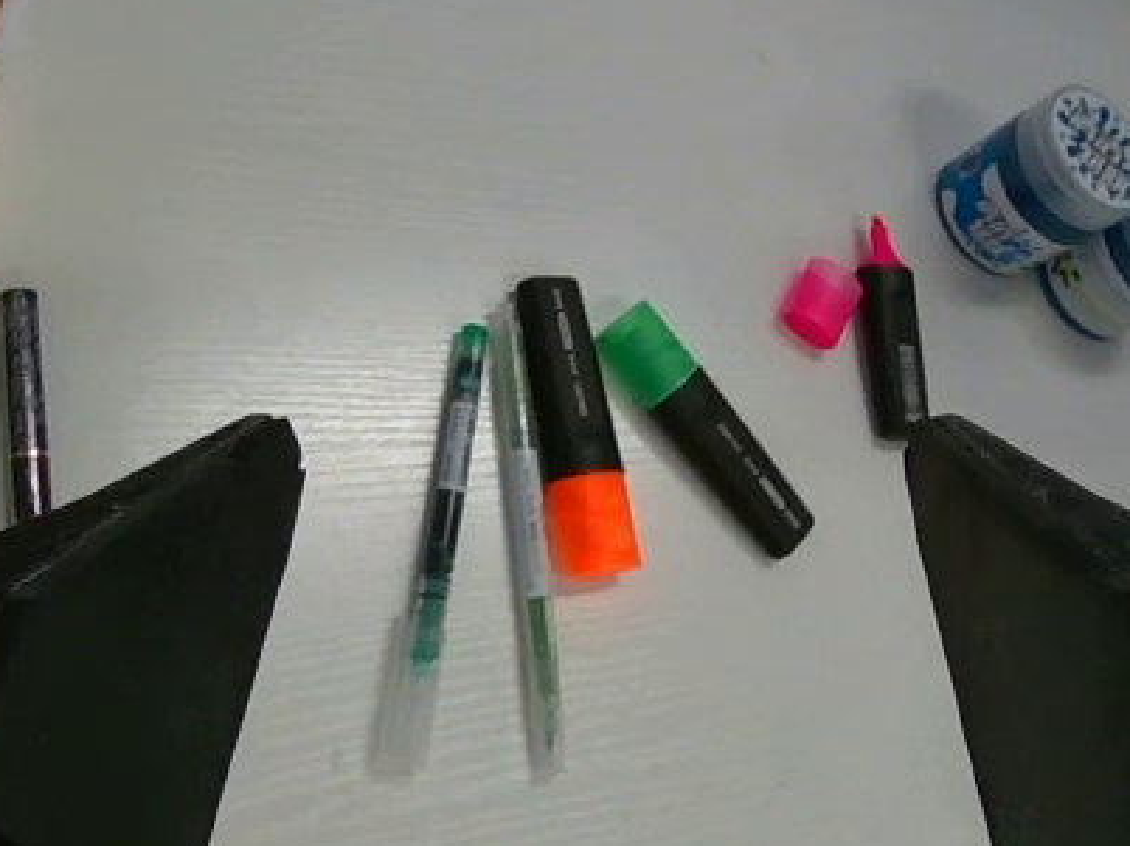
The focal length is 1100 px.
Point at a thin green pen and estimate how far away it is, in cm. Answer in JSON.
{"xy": [518, 470], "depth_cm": 36.2}
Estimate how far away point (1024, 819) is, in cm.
10.6
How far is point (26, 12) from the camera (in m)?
0.34
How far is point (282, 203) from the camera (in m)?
0.36
